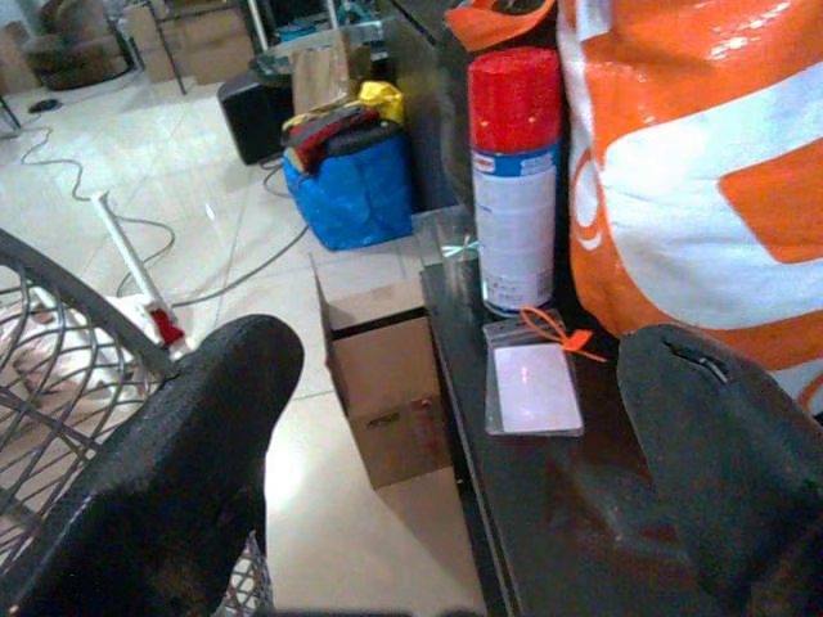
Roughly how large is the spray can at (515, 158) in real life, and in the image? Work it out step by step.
Actual size ≈ 20.3 cm
Opposite edges: (515, 48), (515, 312)
Apparent size = 312 − 48 = 264 px
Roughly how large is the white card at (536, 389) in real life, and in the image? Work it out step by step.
Actual size ≈ 5.4 cm
Opposite edges: (499, 394), (574, 385)
Apparent size = √((574 − 499)² + (394 − 385)²) = 76 px
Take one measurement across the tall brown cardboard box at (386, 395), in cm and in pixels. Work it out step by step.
Actual size ≈ 36.9 cm
Opposite edges: (369, 292), (401, 480)
Apparent size = √((401 − 369)² + (480 − 292)²) = 191 px
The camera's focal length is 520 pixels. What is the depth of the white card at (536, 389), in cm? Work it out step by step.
Distance from the camera = focal length × actual size / apparent size = 520 × 5.4 / 76 = 36.9 cm
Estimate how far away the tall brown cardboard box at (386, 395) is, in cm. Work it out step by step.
Distance from the camera = focal length × actual size / apparent size = 520 × 36.9 / 191 = 100.5 cm
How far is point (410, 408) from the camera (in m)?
0.856
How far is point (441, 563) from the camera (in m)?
0.859
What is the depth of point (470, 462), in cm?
35.8
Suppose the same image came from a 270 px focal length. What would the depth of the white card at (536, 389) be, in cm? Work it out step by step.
Distance from the camera = focal length × actual size / apparent size = 270 × 5.4 / 76 = 19.2 cm
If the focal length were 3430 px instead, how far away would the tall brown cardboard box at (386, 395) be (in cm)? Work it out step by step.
Distance from the camera = focal length × actual size / apparent size = 3430 × 36.9 / 191 = 662.7 cm
